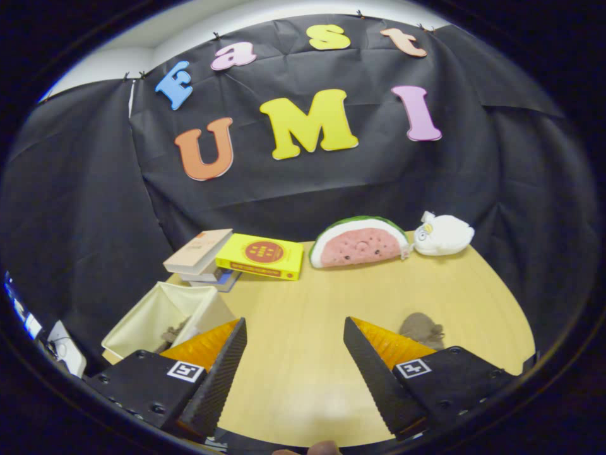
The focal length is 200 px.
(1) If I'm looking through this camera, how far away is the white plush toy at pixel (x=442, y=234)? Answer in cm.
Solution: Approx. 49.5 centimeters.
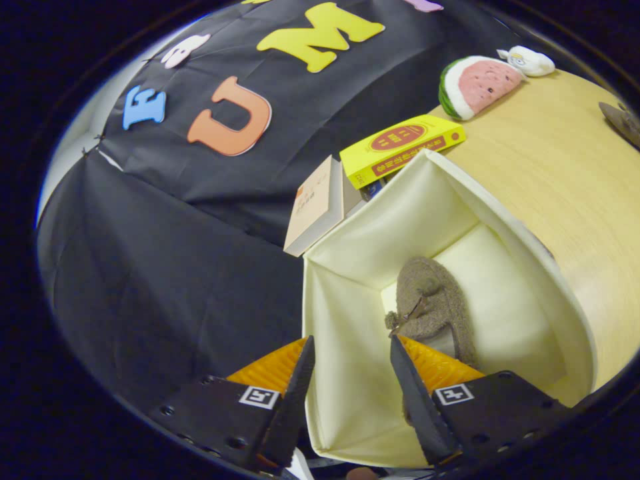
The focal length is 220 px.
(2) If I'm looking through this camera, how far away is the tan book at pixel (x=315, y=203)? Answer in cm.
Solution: Approx. 45.5 centimeters.
